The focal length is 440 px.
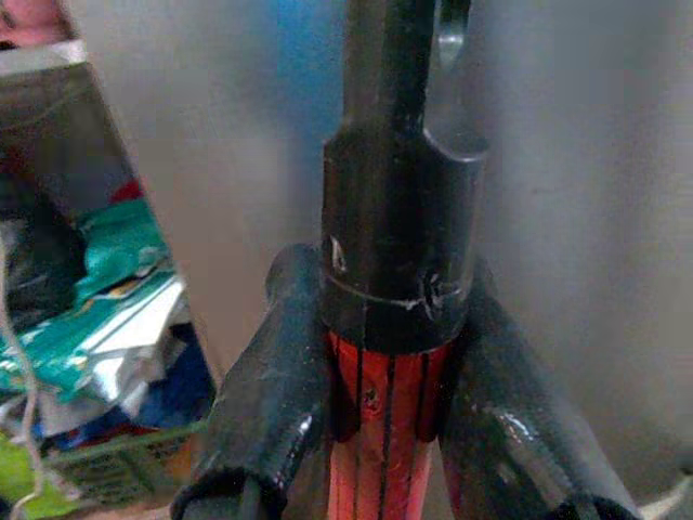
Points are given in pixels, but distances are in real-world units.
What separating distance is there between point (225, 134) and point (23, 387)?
1.686ft

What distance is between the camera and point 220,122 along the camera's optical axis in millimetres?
271

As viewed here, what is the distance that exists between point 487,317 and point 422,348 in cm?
1.2

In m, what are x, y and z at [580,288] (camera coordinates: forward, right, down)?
(0.393, 0.209, 0.025)

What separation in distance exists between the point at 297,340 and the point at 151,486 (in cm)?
85.8

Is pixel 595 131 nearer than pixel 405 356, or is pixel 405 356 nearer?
pixel 405 356

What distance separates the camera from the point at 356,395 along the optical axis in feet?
0.223

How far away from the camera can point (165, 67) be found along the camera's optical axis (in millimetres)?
250

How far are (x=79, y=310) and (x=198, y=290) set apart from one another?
1.287 feet

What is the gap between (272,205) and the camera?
30.5cm

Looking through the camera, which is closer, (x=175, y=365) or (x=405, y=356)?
(x=405, y=356)

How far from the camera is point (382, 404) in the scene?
0.221 feet

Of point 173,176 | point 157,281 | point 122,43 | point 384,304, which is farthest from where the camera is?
point 157,281

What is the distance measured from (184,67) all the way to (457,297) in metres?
0.248

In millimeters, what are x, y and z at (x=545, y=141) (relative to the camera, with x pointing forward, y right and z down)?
(307, 138, -84)

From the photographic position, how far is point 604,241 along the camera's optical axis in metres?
0.369

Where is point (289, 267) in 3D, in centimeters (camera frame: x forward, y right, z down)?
(8.3, -1.1, 0.1)

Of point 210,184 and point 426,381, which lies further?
point 210,184

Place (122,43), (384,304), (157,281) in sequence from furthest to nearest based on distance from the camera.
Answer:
(157,281) → (122,43) → (384,304)

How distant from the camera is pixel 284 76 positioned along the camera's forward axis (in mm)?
261

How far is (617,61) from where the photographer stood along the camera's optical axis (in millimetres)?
287

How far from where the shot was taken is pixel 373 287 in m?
0.059

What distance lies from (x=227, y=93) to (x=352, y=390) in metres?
0.239
